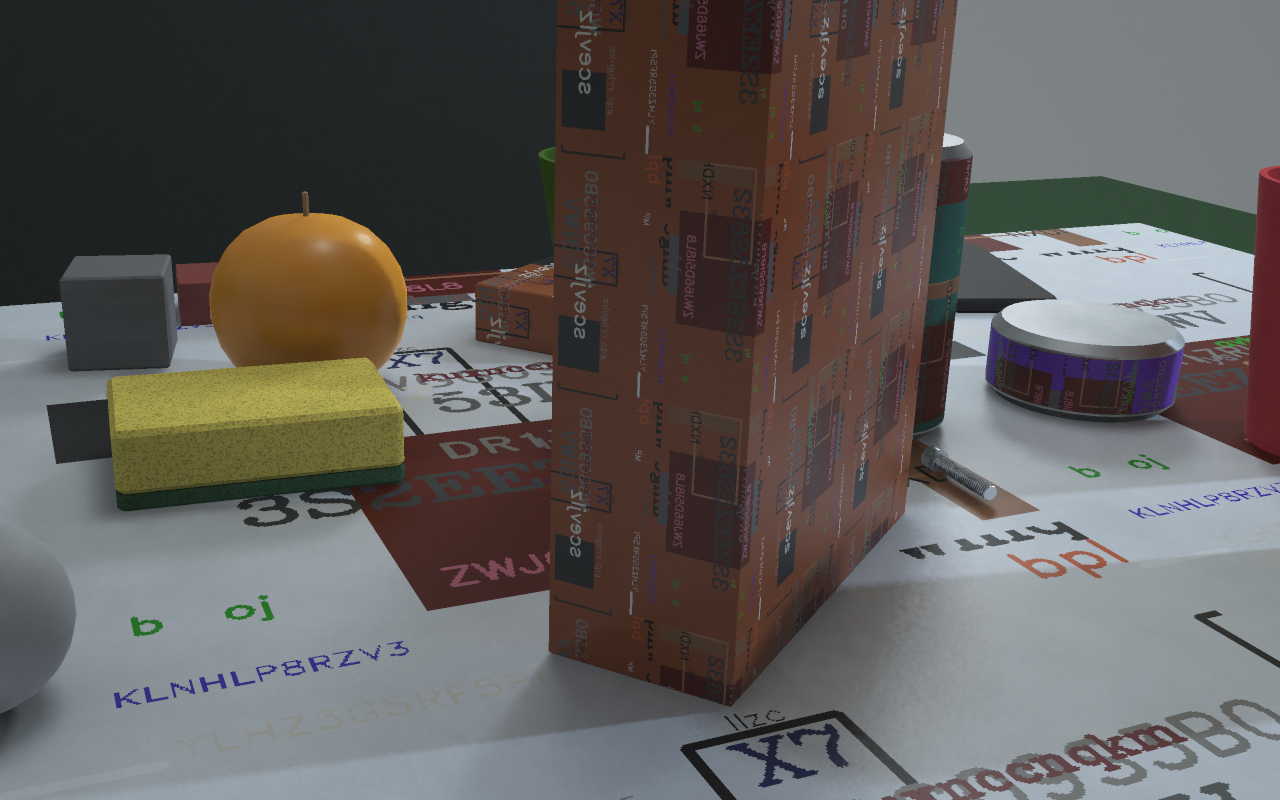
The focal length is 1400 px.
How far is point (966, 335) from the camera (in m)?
0.737
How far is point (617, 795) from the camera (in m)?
0.341
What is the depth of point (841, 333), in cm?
40.6
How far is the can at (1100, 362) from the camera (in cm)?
59.5
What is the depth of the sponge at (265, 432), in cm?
47.9
